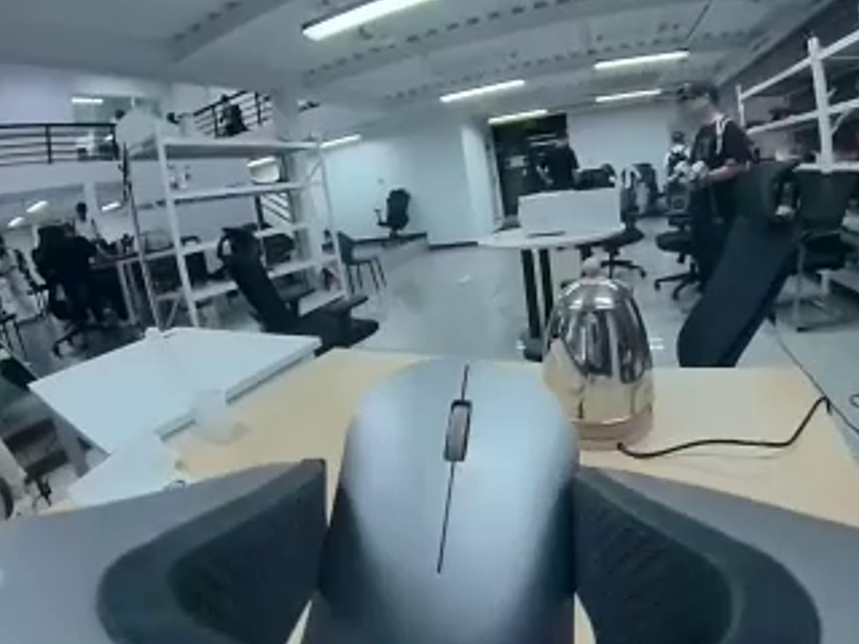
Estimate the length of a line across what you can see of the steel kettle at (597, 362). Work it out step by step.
Actual span ≈ 22.7 cm
Endpoints: (597, 264), (597, 438)
Apparent span = 438 − 264 = 174 px
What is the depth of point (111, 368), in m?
1.026
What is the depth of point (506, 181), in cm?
553.2
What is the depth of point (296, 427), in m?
0.652
